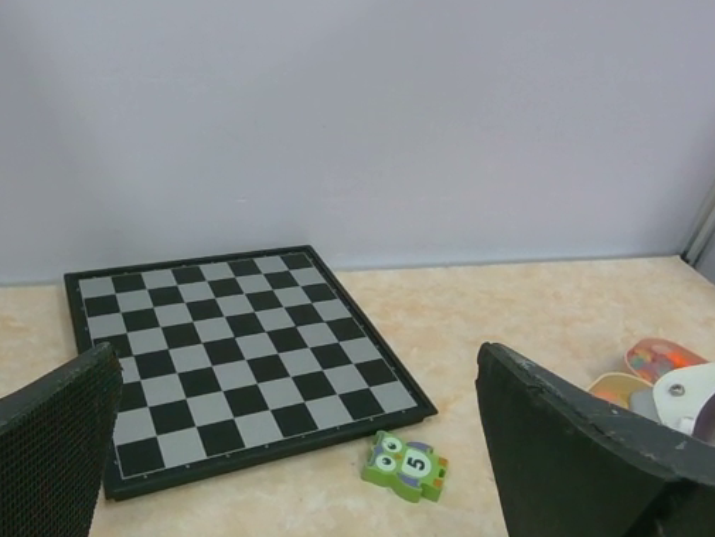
distance camera to the surface at (375,289): 803mm
distance camera to the chessboard near (242,357): 622mm
the green block near (405,462) distance from viewpoint: 551mm
the surface at (228,33) distance from viewpoint: 637mm
shallower of the surface at (273,199) and the surface at (3,150): the surface at (3,150)
depth gap the surface at (30,132) vs the surface at (115,380): 486mm
